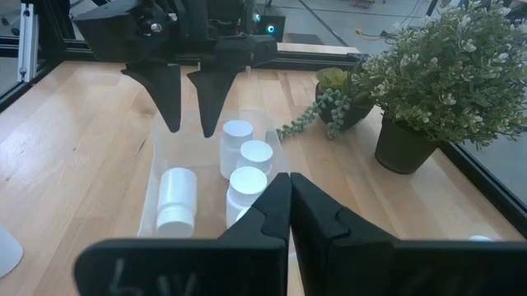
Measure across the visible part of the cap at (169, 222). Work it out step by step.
Physical size: about 3.4 cm
Endpoints: (156, 222), (193, 222)
Size in the image = 193 - 156 = 37 px
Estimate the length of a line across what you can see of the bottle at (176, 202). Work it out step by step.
Physical size: about 3.7 cm
Endpoints: (158, 201), (196, 204)
Size in the image = sqrt((196 - 158)^2 + (204 - 201)^2) = 38 px
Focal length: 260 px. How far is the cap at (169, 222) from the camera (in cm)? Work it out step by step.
Depth = focal length * physical size / size in the image = 260 * 3.4 / 37 = 23.9 cm
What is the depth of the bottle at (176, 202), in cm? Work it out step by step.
Depth = focal length * physical size / size in the image = 260 * 3.7 / 38 = 25.3 cm
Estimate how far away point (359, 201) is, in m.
0.337
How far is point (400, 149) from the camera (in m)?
0.363
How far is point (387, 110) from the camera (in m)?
0.326
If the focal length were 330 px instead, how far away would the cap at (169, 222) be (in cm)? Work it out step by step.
Depth = focal length * physical size / size in the image = 330 * 3.4 / 37 = 30.3 cm
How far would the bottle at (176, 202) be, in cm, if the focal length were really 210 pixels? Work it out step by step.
Depth = focal length * physical size / size in the image = 210 * 3.7 / 38 = 20.4 cm
